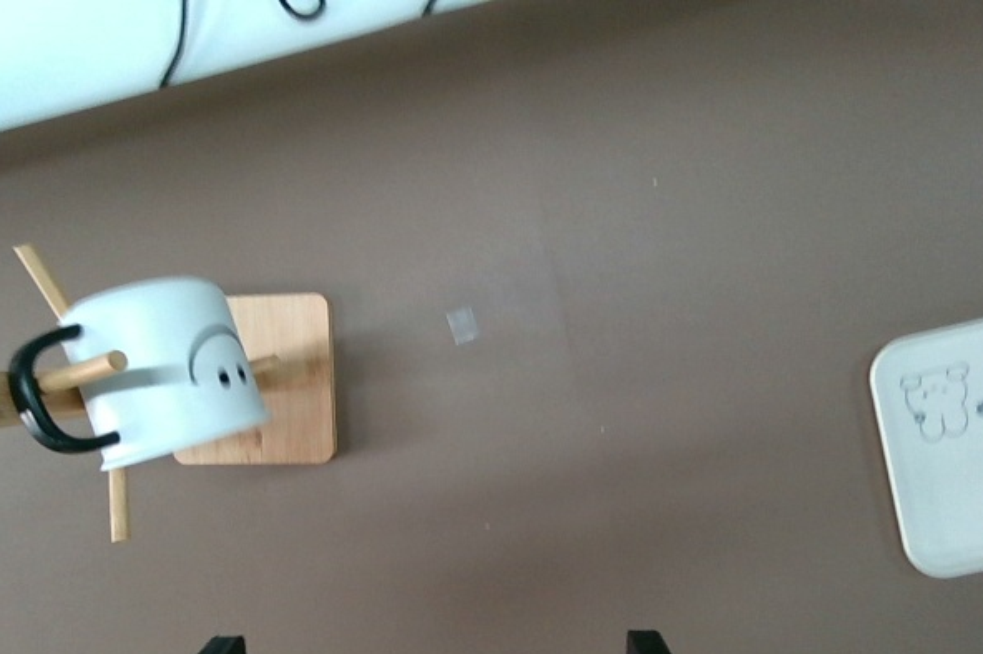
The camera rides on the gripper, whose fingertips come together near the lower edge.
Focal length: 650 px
What is the cup @ (186,390)'s position relative to the fingertips, in the tool frame?
14 centimetres to the left, 6 centimetres up, 17 centimetres forward
vertical distance from gripper axis to the handle @ (29,399) (gripper frame)?
5 centimetres up
left or right to line up w/ the handle @ (29,399)?
left
How much further along its pointing direction must the tool tip go to reach the level of the handle @ (29,399)?
14 centimetres
